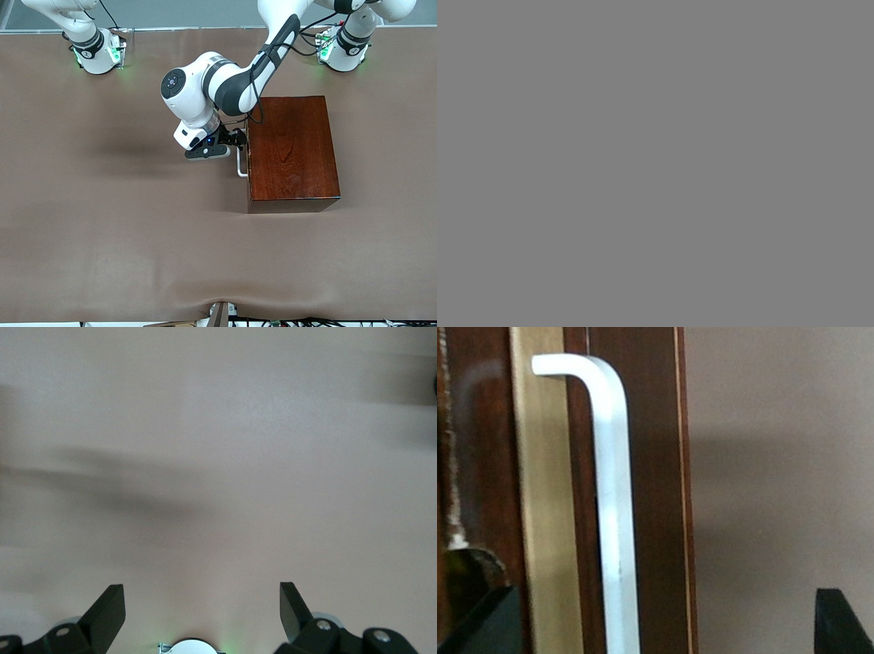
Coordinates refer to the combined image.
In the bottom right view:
Up or down in the image to point at the handle at <614, 536>? up
Do you need to move left to be aligned with the handle at <614, 536>? Write 1 for yes and 0 for no. 1
Shift needed to aim at the pale strip at <544, 523>, excluding any forward motion? Measure in millimeters. 48 to the left, 23 up
How far does the hand have to reach forward to get level with the pale strip at <544, 523>? Measure in millimeters. Leave out the unit. 27
how far forward must the claw go to be level with the handle at <614, 536>
Measure in millimeters. Leave out the unit. 18
